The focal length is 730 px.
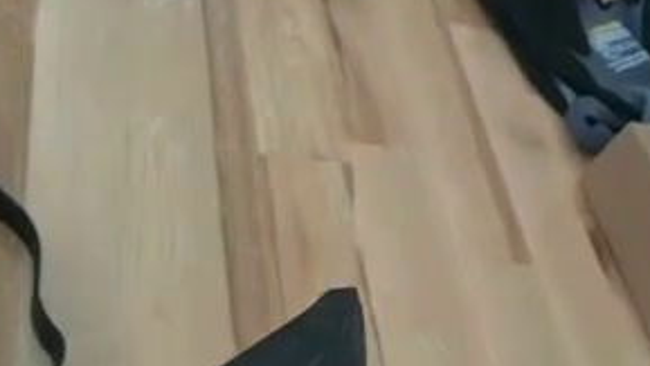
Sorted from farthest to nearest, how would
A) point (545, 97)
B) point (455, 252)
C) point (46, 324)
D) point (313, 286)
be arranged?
point (545, 97) → point (455, 252) → point (313, 286) → point (46, 324)

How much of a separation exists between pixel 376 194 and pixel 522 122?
12.4 cm

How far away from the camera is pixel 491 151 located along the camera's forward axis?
39.0 centimetres

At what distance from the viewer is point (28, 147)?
294 mm

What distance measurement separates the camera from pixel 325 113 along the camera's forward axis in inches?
14.21

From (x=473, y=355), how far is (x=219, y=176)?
130 mm

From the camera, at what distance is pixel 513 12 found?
0.456 metres

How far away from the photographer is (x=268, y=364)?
0.080 m

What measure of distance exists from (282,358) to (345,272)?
0.751ft

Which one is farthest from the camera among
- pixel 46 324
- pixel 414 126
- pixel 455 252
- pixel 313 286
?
pixel 414 126

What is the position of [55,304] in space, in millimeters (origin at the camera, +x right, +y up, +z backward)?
(-87, -40, -261)

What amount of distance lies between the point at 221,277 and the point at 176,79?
0.330ft

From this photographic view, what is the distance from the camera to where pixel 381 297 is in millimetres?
306

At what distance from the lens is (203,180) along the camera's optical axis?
12.31 inches

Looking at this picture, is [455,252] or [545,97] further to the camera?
[545,97]

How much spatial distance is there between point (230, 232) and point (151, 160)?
43 millimetres

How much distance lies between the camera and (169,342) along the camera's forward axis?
265 millimetres

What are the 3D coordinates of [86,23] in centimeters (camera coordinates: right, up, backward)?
(-10.1, 6.9, -34.2)

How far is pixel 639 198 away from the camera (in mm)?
356

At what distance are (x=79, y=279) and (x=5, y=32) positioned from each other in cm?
11.7

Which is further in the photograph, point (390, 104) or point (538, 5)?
point (538, 5)

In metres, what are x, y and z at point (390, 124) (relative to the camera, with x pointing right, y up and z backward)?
(0.034, 0.030, -0.373)

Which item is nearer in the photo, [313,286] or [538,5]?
[313,286]
